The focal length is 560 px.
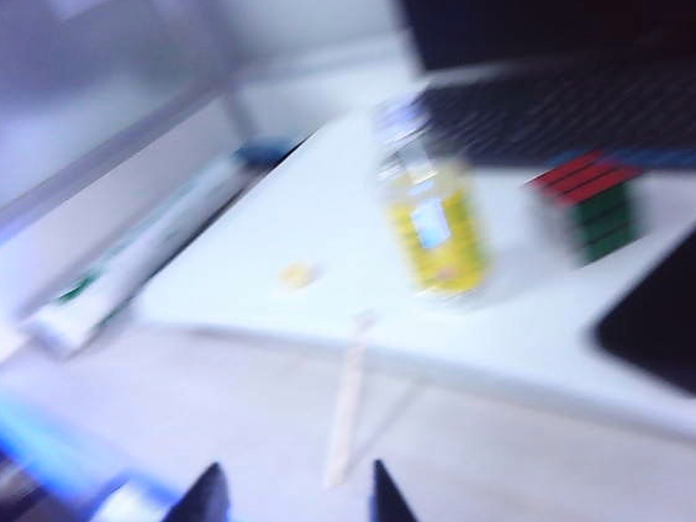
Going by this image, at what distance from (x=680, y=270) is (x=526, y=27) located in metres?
0.332

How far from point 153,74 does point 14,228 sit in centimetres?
34.7

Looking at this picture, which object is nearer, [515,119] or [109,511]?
[109,511]

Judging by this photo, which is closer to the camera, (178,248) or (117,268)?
(117,268)

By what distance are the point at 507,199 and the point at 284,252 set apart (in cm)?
24.7

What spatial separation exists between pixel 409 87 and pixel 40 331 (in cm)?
60.1

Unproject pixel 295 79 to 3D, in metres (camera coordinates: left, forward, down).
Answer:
(0.088, 0.937, -0.305)

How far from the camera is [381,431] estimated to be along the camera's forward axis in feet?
1.509

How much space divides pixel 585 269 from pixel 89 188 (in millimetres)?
724

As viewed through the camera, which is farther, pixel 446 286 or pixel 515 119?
pixel 515 119

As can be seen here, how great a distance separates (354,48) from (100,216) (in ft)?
1.534

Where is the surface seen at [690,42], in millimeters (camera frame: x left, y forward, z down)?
(-320, 518, -204)

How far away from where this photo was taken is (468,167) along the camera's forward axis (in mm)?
614

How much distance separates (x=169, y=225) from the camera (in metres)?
0.830

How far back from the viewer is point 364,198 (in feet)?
2.183

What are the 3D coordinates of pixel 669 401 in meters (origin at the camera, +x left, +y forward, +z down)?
(-0.187, 0.328, 0.082)

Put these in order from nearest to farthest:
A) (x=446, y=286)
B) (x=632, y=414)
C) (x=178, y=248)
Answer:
(x=632, y=414)
(x=446, y=286)
(x=178, y=248)

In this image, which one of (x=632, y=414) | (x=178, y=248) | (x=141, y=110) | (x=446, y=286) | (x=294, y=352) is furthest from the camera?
(x=141, y=110)

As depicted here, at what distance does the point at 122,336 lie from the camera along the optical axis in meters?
0.724

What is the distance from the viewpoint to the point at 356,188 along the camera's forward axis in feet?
2.279

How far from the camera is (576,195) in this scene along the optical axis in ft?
1.373

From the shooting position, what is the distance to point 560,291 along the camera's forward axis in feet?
1.408

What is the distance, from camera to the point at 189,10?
960mm
